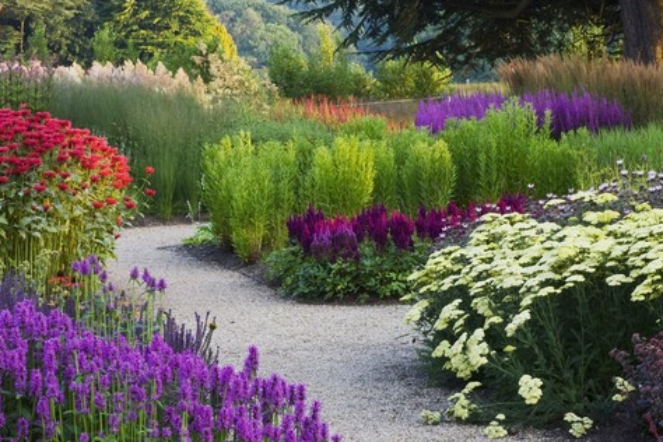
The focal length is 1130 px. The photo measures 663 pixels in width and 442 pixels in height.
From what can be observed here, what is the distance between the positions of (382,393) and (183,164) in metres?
8.86

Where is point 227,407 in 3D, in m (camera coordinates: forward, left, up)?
(3.21, 0.30, -0.53)

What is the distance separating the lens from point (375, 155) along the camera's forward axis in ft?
34.0

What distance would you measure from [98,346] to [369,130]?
963cm

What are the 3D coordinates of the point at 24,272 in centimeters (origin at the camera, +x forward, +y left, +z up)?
(628, 170, -28)

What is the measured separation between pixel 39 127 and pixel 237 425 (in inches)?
186

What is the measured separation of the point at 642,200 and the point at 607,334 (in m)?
1.89

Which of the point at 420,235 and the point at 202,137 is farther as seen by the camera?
the point at 202,137

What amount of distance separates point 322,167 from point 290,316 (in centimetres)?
255

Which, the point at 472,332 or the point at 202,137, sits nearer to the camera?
the point at 472,332

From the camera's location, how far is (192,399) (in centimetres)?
327

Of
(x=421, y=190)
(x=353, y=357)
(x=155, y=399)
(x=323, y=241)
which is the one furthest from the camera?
(x=421, y=190)

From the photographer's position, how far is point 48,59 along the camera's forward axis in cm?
1683

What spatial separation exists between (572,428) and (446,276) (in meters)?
1.58

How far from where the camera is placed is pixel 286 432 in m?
3.23

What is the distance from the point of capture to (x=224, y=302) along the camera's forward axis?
8152 millimetres

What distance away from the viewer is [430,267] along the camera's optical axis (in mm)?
5814

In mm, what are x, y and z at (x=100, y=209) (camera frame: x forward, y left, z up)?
(7738, 1583, 81)

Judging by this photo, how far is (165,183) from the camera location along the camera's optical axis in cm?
1378

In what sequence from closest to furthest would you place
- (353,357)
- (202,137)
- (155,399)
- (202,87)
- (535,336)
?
(155,399) → (535,336) → (353,357) → (202,137) → (202,87)

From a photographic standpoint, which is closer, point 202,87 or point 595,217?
point 595,217

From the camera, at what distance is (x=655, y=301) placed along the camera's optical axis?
15.8 feet

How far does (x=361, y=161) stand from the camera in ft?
32.1
